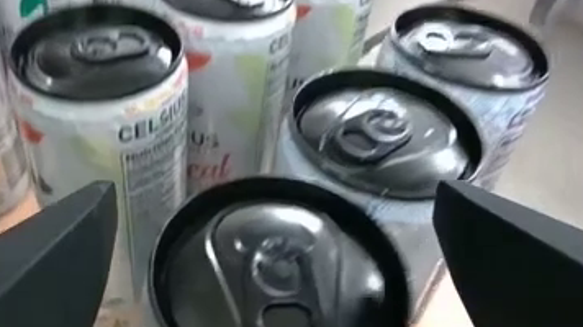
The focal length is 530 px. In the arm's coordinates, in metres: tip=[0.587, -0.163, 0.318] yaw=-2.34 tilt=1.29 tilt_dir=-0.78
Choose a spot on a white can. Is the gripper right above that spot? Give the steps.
White can: pixel (280, 293)
Spot straight below the gripper: (284, 245)
Error right in the image ≈ -0.002 m
Error up in the image ≈ -0.011 m
Image right, in the arm's axes = (cos(yaw), sin(yaw)) = (cos(-2.34), sin(-2.34)) = (-0.696, -0.718)
Image up, in the arm's axes = (-sin(yaw), cos(yaw)) = (0.718, -0.696)
Move = error right * image right + error up * image up = -0.002 * (-0.696, -0.718) + (-0.011) * (0.718, -0.696) = (-0.007, 0.009) m
Goal = tip + move = (0.587, -0.163) + (-0.007, 0.009) = (0.580, -0.154) m
Distance to move = sqrt((-0.007)^2 + 0.009^2) = 0.011 m
Lined up (within 0.02 m)? 0.011 < 0.02, so yes
